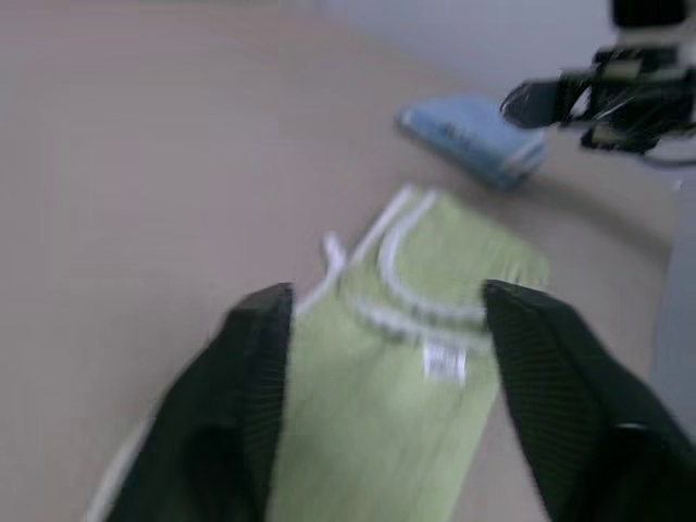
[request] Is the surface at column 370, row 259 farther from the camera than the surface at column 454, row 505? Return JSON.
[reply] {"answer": true}
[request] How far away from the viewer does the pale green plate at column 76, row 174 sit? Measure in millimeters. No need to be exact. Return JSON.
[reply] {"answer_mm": null}
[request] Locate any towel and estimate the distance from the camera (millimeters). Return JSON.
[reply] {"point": [369, 436], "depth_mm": 195}
